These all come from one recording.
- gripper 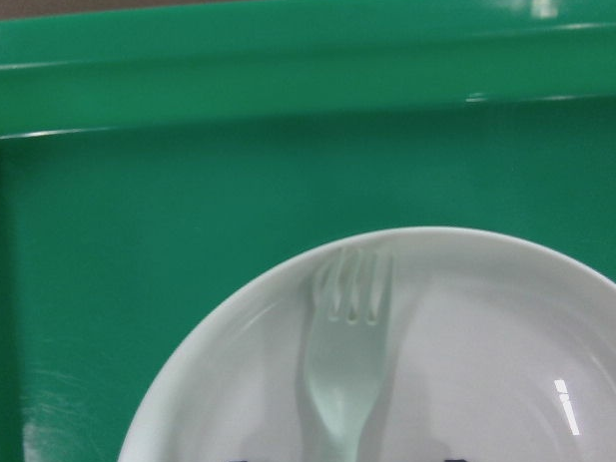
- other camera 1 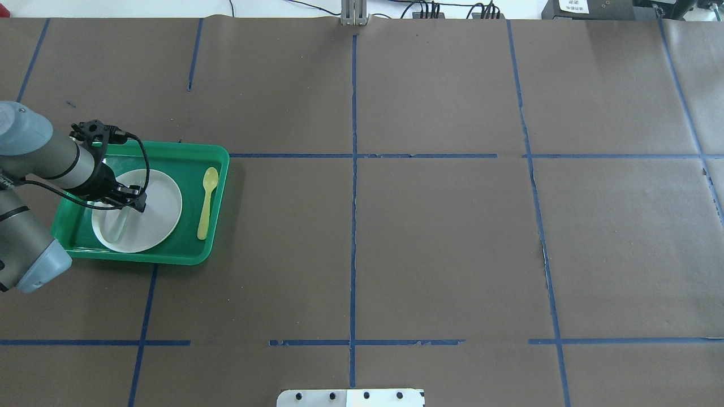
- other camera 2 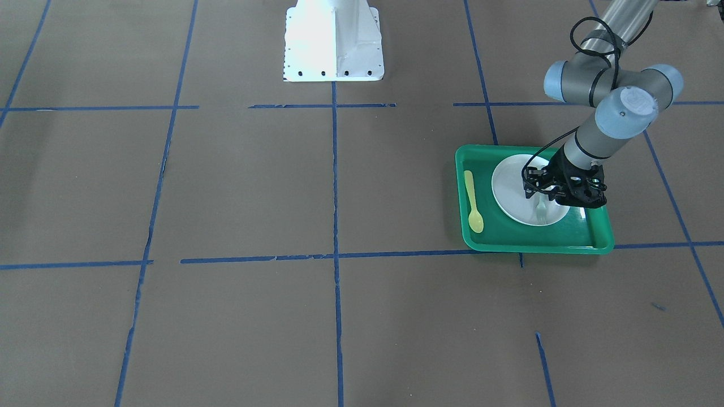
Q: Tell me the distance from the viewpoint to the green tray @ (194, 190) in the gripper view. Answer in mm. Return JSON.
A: {"result_mm": 157}
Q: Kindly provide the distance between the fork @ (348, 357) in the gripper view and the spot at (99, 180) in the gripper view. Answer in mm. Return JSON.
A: {"result_mm": 102}
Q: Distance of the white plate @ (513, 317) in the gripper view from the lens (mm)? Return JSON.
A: {"result_mm": 153}
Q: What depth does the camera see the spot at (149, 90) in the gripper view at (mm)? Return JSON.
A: {"result_mm": 137}
